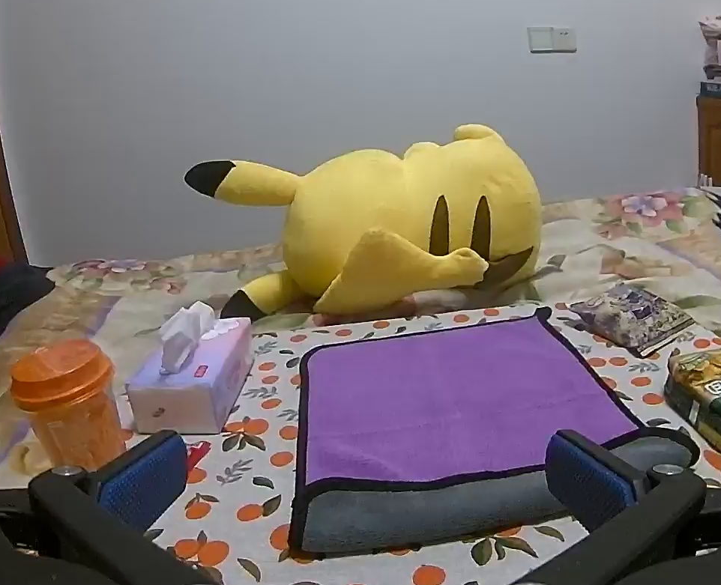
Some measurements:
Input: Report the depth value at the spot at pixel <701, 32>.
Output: about 165.0 cm
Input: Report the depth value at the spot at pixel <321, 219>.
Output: about 76.4 cm
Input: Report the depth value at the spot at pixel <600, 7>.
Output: about 164.2 cm
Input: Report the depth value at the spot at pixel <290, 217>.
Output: about 80.1 cm
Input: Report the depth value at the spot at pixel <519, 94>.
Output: about 175.6 cm
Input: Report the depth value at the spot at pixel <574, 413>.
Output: about 47.0 cm
